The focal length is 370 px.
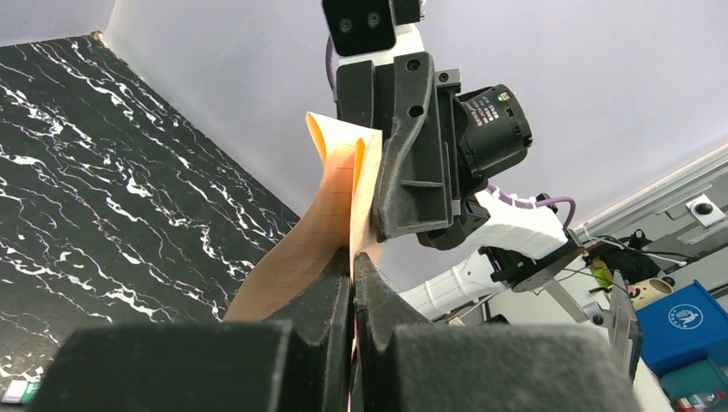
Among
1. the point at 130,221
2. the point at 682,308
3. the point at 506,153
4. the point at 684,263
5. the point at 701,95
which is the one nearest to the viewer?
the point at 506,153

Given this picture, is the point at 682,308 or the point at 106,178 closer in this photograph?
the point at 106,178

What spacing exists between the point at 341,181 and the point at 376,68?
0.12 meters

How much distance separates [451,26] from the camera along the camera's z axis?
0.65 m

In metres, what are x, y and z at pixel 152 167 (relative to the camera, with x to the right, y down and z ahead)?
(-0.358, -0.073, 0.644)

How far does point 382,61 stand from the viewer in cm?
24.0

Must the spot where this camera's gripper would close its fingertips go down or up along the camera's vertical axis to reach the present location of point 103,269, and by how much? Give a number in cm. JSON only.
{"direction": "down", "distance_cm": 6.2}

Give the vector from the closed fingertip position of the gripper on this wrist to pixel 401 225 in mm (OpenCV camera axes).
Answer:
(24, -10, 30)

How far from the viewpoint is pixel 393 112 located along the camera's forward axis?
0.20m

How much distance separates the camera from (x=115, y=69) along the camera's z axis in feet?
2.34

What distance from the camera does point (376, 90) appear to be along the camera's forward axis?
0.22 meters

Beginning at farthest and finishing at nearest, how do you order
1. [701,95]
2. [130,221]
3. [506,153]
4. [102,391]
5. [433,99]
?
[701,95]
[130,221]
[506,153]
[433,99]
[102,391]

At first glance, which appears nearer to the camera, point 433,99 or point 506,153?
point 433,99

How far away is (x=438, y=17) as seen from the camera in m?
0.64

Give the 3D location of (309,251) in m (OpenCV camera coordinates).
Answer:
(-0.018, 0.015, 0.139)

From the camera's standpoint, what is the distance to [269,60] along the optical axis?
734 mm

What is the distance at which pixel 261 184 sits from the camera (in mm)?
840

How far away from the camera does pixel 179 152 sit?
27.93 inches

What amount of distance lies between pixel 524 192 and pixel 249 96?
62.0 centimetres

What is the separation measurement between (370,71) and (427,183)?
7.3cm

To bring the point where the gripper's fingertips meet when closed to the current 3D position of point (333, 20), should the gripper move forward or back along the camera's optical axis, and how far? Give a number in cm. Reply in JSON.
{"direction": "forward", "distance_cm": 8.0}

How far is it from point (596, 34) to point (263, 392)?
777mm

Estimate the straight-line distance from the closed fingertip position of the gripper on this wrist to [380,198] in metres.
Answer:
0.03

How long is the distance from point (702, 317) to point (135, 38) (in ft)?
9.47

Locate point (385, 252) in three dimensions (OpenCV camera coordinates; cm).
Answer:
(7.0, 10.9, 94.4)

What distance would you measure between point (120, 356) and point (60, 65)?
2.663 feet

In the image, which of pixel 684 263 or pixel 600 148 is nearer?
pixel 684 263
